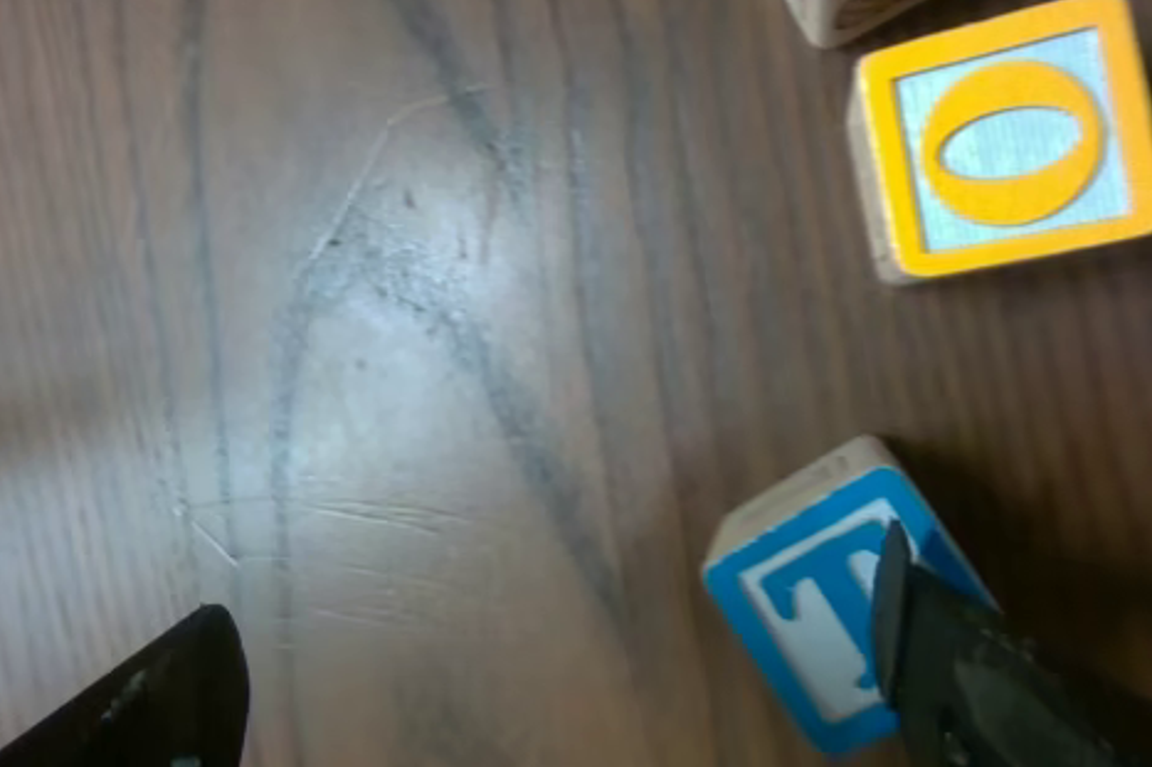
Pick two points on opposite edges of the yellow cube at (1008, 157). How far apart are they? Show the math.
Real size ≈ 2.9 cm
Opposite edges: (979, 23), (1030, 257)
Apparent size = sqrt((1030 - 979)^2 + (257 - 23)^2) = 239 px
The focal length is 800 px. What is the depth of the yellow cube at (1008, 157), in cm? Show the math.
Distance = focal length * real size / apparent size = 800 * 2.9 / 239 = 9.7 cm
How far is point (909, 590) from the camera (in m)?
0.086
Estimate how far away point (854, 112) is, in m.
0.109
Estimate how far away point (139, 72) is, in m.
0.175
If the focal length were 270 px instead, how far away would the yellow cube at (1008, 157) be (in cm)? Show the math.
Distance = focal length * real size / apparent size = 270 * 2.9 / 239 = 3.3 cm
